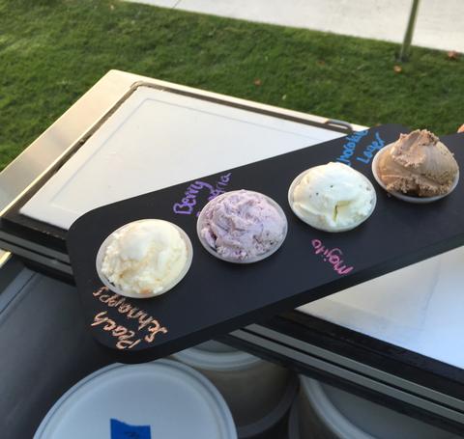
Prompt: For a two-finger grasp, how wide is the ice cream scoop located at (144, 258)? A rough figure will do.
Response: 7 cm

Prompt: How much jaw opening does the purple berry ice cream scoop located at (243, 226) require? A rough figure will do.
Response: 6 cm

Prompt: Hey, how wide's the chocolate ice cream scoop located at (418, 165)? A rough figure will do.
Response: 6 cm

